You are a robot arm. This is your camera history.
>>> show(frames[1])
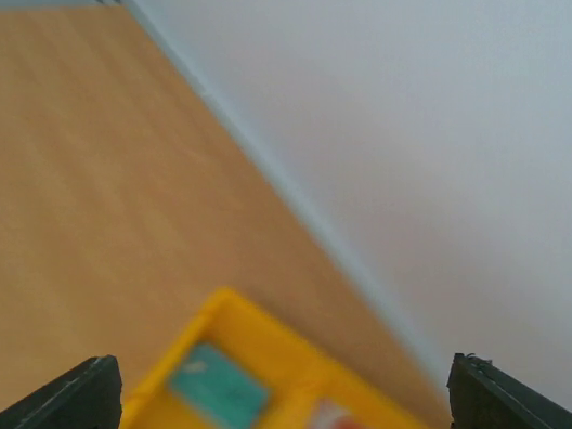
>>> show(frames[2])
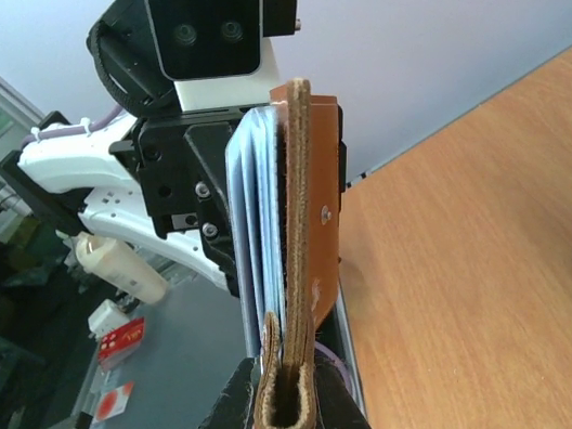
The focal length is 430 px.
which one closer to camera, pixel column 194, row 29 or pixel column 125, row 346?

Pixel column 194, row 29

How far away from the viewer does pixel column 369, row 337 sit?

18.7 inches

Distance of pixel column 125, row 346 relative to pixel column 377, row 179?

20.8 inches

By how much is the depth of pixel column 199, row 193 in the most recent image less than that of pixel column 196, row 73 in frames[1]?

18.3 inches

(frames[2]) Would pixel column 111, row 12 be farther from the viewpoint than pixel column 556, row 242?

No

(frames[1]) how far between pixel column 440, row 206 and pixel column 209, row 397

12.1 inches

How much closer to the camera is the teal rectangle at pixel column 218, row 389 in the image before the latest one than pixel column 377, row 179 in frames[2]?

10.6 inches

